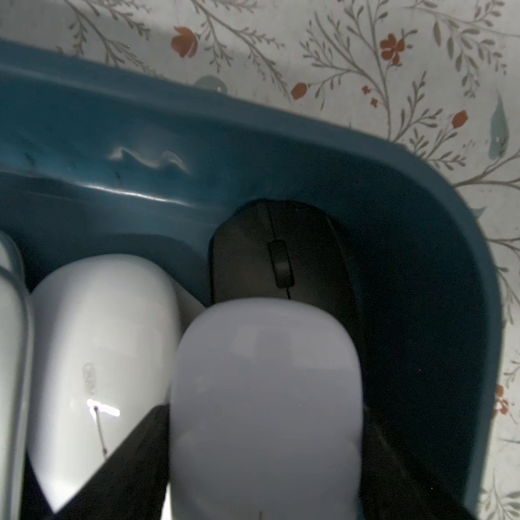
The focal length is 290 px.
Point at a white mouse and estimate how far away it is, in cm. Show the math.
Position in the image: (266, 403)
Opposite edges: (170, 409), (362, 409)
Size in pixels = 362 - 170 = 192 px
True size ≈ 5.6 cm
Depth = focal length · true size / size in pixels = 290 · 5.6 / 192 = 8.5 cm
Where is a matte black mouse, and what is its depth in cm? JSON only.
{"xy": [277, 255], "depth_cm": 11.2}
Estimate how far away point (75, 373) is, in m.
0.10
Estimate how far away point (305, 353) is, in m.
0.09
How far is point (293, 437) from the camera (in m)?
0.08
